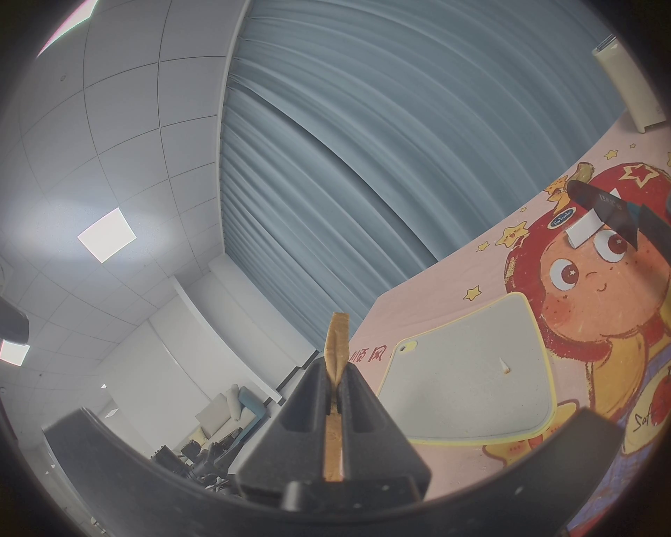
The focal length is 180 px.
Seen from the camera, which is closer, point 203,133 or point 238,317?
point 203,133

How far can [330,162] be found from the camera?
40.67 inches

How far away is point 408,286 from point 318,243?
1115mm

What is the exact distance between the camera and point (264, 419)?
2.346 m

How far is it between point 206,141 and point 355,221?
1874 mm

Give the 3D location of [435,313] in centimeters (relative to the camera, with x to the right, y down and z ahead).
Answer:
(20.6, 9.3, 33.5)

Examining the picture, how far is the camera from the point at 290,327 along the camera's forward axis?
11.351 feet

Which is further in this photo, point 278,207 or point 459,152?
point 278,207

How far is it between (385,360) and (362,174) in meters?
0.942

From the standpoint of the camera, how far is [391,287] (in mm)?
1348

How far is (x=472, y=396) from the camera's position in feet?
0.469

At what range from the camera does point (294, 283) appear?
2300mm

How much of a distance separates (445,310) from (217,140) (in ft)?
8.073

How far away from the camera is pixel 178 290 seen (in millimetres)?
2516

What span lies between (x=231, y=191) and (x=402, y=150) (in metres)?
2.106

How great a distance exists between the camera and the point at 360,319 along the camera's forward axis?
1.863 meters

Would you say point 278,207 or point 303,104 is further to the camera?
point 278,207

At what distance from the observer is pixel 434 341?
0.892ft

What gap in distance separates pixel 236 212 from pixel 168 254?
133.4 centimetres

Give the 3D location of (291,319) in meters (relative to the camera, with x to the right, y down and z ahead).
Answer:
(-0.791, 0.935, 3.210)

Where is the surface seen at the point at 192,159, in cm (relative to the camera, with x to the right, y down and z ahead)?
(-156.5, -119.5, 148.9)

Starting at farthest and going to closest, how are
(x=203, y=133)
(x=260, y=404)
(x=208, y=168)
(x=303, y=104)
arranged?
1. (x=260, y=404)
2. (x=208, y=168)
3. (x=203, y=133)
4. (x=303, y=104)

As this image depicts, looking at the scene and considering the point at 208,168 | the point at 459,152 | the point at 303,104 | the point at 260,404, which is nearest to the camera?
the point at 459,152
